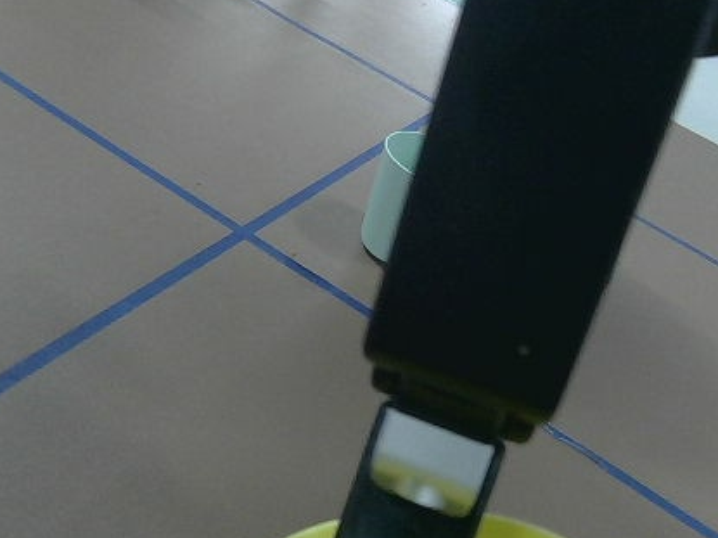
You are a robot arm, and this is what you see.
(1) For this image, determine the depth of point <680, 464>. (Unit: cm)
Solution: ~55 cm.
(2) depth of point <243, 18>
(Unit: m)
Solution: ~0.90 m.
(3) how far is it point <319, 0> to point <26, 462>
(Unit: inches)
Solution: ~31 in.
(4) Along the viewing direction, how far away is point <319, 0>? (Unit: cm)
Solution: ~103 cm.
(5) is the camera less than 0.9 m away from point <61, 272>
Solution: Yep.
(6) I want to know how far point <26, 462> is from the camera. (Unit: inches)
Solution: ~15 in.
